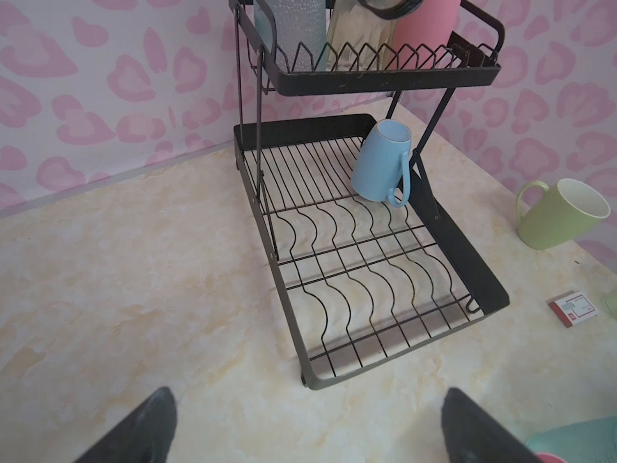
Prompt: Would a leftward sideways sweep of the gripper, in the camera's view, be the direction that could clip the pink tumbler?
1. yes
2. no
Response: 2. no

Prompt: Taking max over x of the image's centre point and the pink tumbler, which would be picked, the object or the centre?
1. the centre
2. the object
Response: 2. the object

